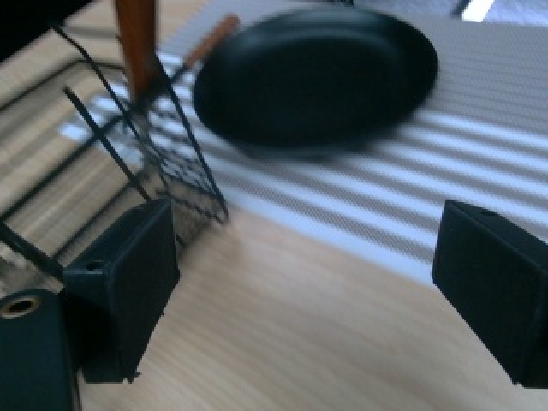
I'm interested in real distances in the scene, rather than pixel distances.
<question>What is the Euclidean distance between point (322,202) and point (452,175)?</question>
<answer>Approx. 9.5 cm.</answer>
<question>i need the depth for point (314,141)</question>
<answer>Approx. 29.5 cm.</answer>
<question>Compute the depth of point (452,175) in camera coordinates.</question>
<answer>Approx. 26.8 cm.</answer>
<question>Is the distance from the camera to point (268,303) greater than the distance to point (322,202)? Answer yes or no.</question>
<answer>No.</answer>
